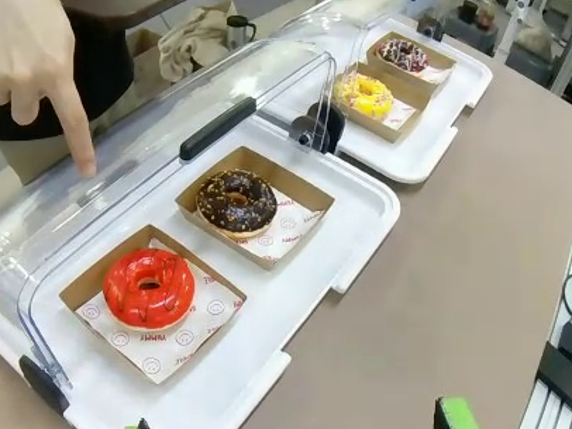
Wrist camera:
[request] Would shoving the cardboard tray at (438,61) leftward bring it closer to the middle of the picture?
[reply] yes
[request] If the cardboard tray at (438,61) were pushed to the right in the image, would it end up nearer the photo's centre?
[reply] no
